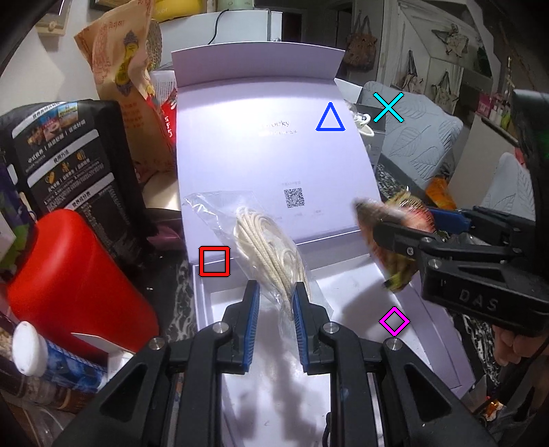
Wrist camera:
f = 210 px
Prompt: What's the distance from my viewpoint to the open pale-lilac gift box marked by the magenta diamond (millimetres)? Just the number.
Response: 198

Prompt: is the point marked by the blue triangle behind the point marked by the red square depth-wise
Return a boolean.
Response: True

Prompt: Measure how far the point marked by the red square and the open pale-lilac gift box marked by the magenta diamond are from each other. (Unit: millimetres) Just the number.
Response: 209

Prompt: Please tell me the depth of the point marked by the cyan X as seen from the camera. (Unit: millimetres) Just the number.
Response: 575

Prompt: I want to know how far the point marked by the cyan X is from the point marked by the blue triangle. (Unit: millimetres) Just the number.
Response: 570

